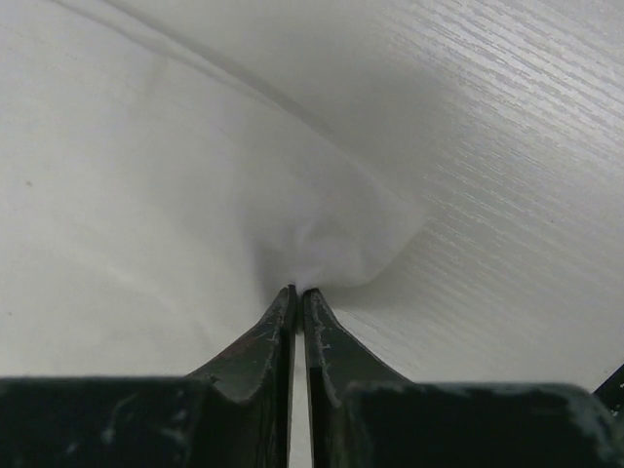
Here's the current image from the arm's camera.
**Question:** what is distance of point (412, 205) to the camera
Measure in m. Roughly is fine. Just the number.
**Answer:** 0.13

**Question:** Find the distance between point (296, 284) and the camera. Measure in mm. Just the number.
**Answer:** 148

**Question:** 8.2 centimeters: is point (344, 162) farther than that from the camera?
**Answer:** yes

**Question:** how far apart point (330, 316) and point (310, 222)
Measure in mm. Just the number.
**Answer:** 39

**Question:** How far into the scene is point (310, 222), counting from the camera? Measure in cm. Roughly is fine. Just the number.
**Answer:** 14

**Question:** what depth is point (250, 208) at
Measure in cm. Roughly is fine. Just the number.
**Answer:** 14

